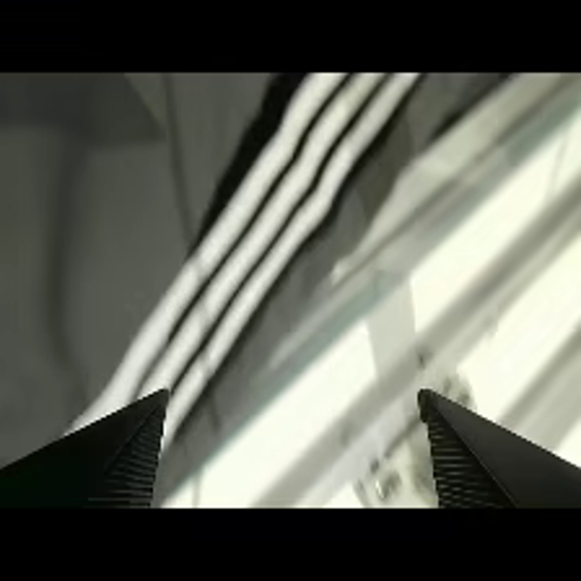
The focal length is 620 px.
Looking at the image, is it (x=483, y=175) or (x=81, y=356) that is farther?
(x=483, y=175)

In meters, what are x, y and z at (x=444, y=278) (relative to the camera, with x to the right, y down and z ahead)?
(0.099, -0.012, 0.356)

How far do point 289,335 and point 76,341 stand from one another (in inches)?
4.10

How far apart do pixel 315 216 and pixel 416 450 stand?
7.25 inches

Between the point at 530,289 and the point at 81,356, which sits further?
the point at 530,289

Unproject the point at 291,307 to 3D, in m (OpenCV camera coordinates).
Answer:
(0.009, 0.004, 0.299)

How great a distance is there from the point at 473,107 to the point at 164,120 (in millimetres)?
174

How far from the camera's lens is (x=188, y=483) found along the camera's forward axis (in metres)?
0.298

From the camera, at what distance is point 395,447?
38.1cm

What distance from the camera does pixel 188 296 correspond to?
0.266 m

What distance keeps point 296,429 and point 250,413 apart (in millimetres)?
34

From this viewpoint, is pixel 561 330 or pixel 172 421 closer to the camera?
pixel 172 421

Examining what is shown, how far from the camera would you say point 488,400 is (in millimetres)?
424

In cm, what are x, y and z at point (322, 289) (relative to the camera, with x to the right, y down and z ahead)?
(2.5, -0.5, 30.7)

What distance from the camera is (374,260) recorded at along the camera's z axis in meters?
0.320

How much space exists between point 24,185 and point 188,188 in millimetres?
62

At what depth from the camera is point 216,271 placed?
269 millimetres

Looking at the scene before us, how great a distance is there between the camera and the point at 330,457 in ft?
1.149

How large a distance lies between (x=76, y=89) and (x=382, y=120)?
0.144m

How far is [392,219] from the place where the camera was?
0.319 meters

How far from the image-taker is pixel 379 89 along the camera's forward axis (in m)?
0.288
